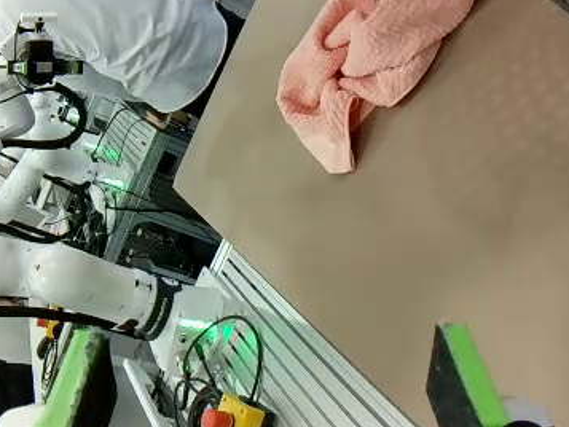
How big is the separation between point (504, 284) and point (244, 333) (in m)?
0.67

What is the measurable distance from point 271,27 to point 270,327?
1.859ft

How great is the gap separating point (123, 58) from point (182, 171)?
41.2 centimetres

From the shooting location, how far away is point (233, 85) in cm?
114.5

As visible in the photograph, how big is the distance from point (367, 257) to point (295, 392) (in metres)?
0.35

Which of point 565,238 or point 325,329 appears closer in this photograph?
point 565,238

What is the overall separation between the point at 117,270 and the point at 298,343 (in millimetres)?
376

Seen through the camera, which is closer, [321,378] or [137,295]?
[321,378]

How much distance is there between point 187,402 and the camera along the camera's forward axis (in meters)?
1.09

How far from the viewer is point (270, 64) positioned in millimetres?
1027

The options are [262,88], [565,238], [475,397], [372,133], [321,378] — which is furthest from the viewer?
[262,88]

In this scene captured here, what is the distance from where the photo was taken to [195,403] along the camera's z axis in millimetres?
1051

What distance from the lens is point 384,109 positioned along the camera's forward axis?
0.70m

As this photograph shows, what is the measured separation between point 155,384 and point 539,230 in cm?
100.2

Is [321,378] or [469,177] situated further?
[321,378]

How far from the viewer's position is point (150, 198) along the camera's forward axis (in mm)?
2129

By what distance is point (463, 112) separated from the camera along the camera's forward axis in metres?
0.58

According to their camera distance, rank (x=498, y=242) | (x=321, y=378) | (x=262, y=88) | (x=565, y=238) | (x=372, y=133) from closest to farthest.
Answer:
(x=565, y=238), (x=498, y=242), (x=372, y=133), (x=321, y=378), (x=262, y=88)

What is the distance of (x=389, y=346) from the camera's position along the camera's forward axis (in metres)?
0.56

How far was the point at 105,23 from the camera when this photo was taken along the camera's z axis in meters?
1.35

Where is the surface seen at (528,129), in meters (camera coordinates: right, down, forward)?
(0.227, -0.075, 0.499)

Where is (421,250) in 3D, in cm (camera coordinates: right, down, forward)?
(13.8, 3.8, 56.7)

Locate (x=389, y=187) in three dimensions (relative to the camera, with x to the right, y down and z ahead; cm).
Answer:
(11.8, -2.9, 64.0)
